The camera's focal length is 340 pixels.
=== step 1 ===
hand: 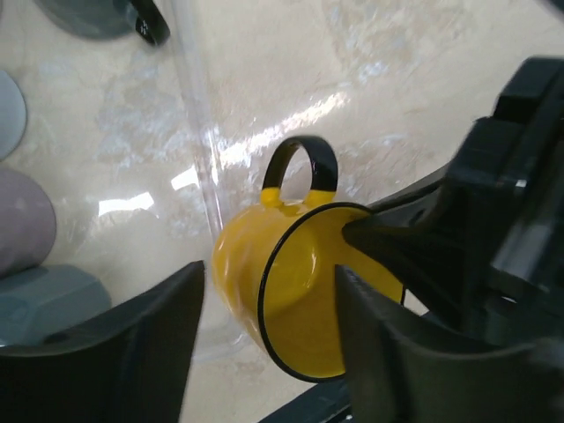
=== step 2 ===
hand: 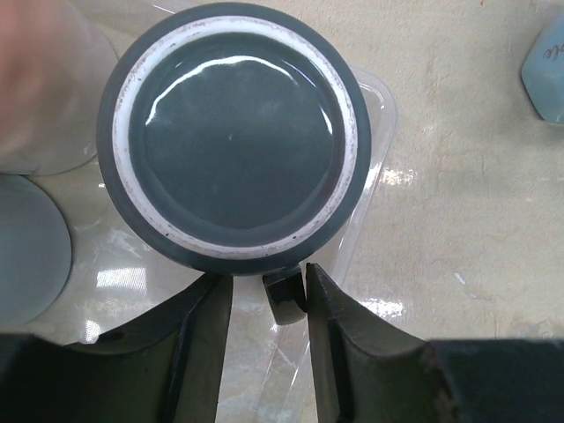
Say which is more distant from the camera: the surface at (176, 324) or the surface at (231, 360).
the surface at (231, 360)
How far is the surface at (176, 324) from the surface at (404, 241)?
15.2 cm
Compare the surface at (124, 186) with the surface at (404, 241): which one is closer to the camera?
the surface at (124, 186)
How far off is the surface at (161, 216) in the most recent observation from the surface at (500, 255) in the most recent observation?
19.9 cm
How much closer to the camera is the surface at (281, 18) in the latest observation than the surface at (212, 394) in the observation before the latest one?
20.0 cm
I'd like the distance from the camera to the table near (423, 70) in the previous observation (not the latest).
32.3 cm
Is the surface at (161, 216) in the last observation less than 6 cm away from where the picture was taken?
nope
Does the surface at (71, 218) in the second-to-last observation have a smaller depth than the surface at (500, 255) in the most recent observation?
nope
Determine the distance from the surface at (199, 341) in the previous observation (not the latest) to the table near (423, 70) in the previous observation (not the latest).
32.0 cm
